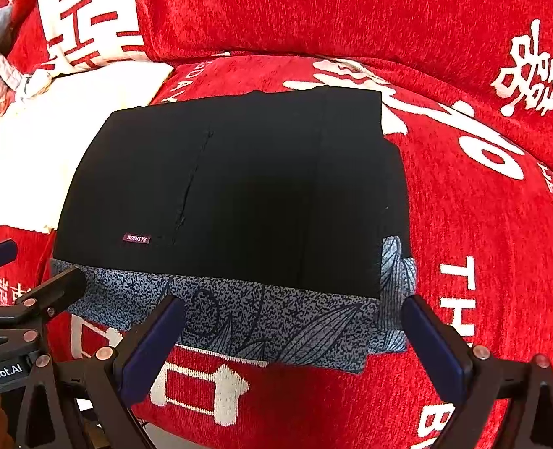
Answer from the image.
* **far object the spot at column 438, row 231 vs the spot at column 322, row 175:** the spot at column 438, row 231
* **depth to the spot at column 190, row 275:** 13.5 centimeters
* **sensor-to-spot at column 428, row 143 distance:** 24.9 centimeters
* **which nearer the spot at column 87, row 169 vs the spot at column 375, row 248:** the spot at column 375, row 248
